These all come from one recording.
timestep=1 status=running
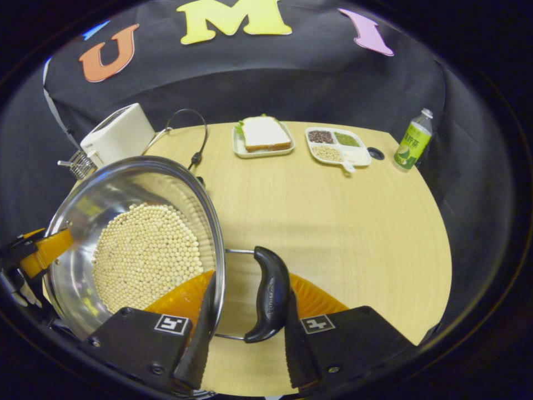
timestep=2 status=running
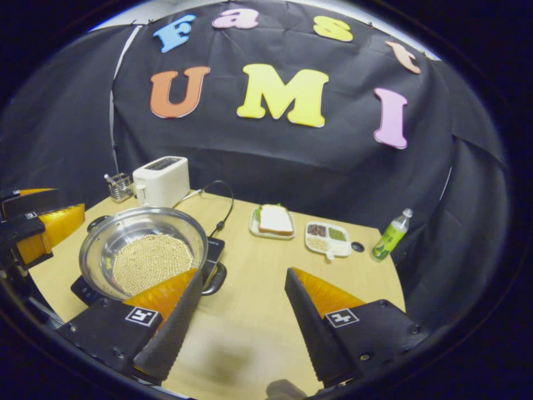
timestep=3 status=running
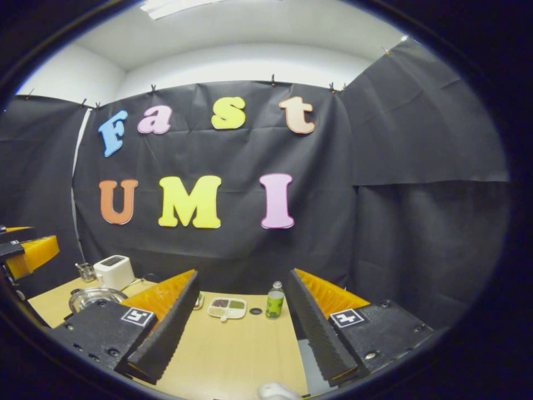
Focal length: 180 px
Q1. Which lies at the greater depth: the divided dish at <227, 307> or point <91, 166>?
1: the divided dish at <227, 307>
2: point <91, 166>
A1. 2

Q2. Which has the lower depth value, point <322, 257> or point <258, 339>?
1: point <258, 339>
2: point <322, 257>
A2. 1

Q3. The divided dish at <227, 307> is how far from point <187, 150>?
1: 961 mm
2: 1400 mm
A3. 1

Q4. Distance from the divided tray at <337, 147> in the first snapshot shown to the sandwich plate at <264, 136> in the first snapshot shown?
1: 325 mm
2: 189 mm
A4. 2

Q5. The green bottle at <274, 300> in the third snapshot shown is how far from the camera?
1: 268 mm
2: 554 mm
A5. 2

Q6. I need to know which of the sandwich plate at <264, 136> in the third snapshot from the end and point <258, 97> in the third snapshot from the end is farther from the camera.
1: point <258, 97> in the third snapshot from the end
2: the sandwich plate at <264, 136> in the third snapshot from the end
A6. 1

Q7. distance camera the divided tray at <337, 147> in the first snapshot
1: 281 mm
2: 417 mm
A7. 2

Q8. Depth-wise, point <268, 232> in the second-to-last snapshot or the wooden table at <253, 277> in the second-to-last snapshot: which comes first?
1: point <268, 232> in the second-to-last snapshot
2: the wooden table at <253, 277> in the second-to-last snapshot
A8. 2

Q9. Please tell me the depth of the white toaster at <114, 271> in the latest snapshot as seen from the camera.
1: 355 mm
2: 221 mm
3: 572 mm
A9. 3

